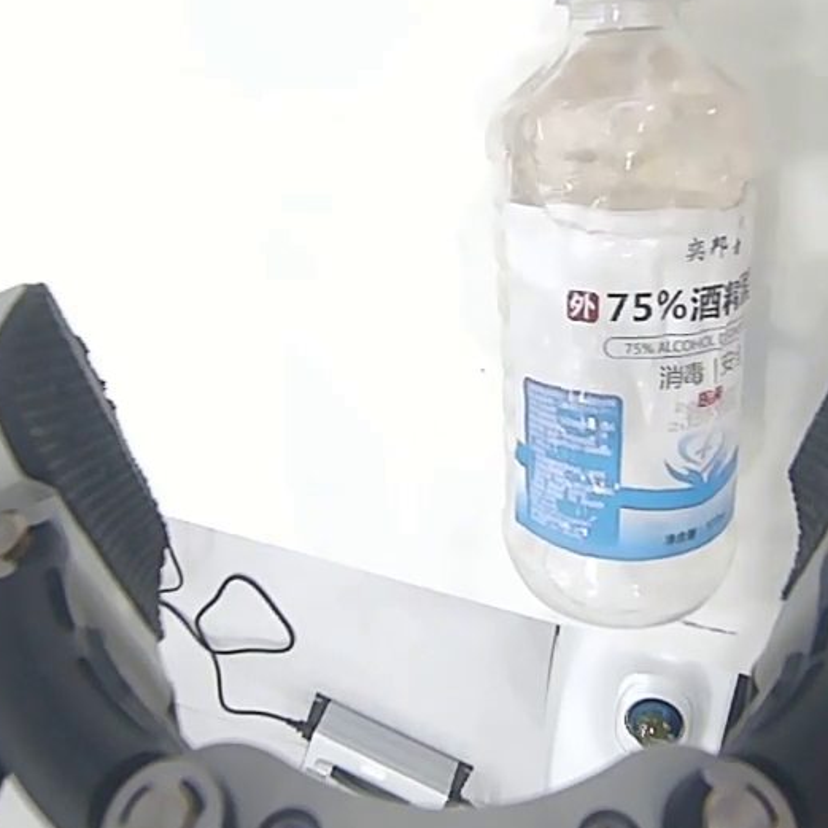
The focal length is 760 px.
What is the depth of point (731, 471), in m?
0.195
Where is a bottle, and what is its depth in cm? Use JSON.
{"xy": [622, 156], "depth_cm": 16.1}
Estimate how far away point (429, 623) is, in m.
1.094
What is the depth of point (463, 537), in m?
0.287
